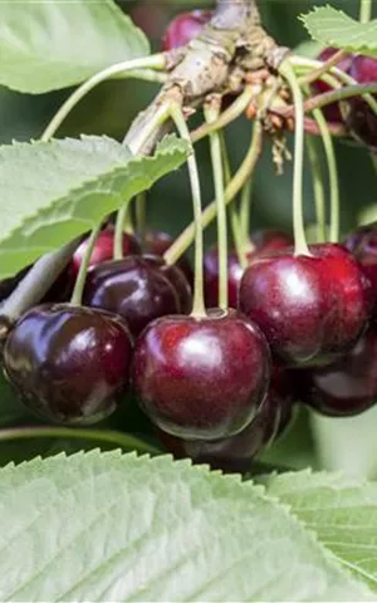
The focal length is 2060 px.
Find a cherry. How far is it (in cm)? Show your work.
Location: (201, 373)
Opposite edges: (132, 381), (269, 367)
Apparent span = sqrt((269 - 132)^2 + (381 - 367)^2) = 138 px
Physical span: about 2.5 cm
Depth = focal length * physical span / apparent span = 2060 * 2.5 / 138 = 37.3 cm
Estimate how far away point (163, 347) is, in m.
0.374
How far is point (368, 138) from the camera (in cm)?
42.3
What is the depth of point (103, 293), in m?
0.400
